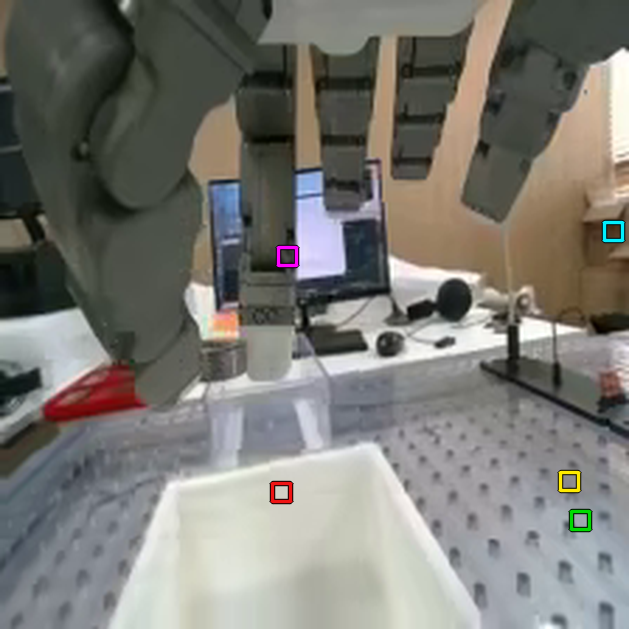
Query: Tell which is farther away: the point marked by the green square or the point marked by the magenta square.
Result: point marked by the green square
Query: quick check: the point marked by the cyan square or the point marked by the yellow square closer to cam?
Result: point marked by the yellow square
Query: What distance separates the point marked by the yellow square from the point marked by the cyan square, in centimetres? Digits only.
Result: 343
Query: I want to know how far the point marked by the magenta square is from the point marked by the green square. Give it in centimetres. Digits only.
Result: 22
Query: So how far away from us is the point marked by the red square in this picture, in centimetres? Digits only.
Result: 19
